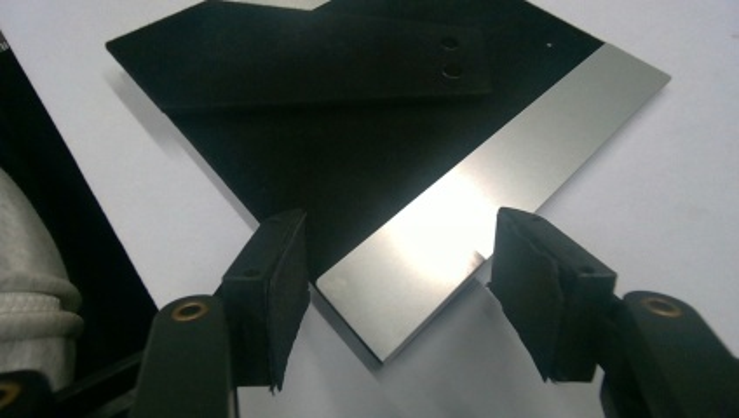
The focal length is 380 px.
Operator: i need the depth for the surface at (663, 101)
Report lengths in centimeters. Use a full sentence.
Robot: From where the picture was taken, the surface at (663, 101) is about 14.9 cm away.
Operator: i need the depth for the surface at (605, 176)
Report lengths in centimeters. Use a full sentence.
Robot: From where the picture was taken, the surface at (605, 176) is about 13.1 cm away.
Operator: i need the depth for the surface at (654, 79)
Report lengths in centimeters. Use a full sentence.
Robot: From where the picture was taken, the surface at (654, 79) is about 15.3 cm away.
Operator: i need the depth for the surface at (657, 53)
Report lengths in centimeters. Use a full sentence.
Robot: From where the picture was taken, the surface at (657, 53) is about 16.2 cm away.
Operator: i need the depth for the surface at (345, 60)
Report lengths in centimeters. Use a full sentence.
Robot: From where the picture was taken, the surface at (345, 60) is about 14.9 cm away.
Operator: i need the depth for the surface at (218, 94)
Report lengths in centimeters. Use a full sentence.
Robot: From where the picture was taken, the surface at (218, 94) is about 13.3 cm away.
